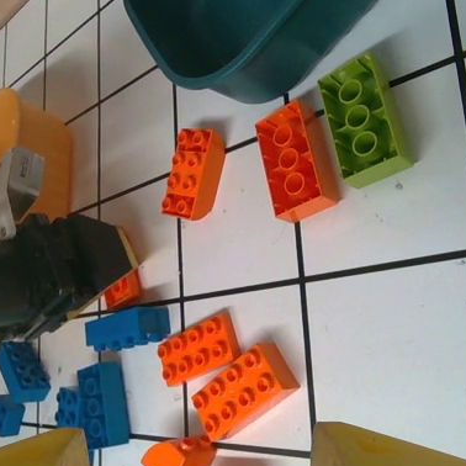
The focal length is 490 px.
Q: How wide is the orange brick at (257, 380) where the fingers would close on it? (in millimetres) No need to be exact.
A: 33
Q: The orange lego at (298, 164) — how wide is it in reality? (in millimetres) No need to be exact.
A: 37
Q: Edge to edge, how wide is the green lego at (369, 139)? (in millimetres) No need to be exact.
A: 34
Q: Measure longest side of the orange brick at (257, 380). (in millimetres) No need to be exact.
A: 65
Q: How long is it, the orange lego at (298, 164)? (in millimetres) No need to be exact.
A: 68
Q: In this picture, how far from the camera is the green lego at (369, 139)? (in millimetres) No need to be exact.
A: 255
